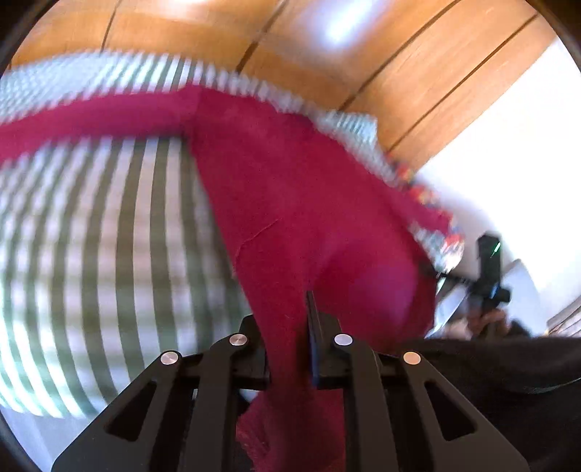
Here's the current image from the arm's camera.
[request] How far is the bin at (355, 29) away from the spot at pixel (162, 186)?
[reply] I can't spot any bin.
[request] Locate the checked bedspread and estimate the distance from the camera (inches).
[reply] (101, 232), 4.8 in
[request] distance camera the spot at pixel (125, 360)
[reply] From the lens, the spot at pixel (125, 360) is about 3.7 in away.
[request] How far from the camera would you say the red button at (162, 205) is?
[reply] I can't find the red button in this picture.
